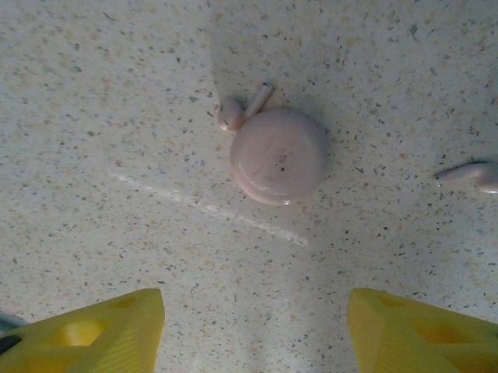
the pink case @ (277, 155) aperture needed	1.9 inches
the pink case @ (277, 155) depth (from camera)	5.7 inches
